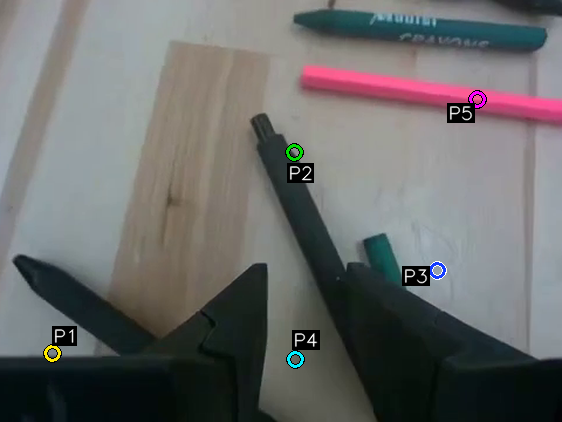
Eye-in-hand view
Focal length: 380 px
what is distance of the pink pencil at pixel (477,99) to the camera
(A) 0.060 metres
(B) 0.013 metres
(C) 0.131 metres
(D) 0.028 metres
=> C
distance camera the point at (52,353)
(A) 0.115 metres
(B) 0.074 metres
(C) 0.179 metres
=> A
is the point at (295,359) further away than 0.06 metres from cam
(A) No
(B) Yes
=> B
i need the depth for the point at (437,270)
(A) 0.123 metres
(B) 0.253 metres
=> A
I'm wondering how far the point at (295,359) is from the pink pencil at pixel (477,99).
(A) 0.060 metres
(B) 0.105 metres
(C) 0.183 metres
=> B
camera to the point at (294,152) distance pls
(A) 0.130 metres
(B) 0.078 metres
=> A
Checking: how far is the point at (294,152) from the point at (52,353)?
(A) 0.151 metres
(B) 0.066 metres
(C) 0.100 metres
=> C
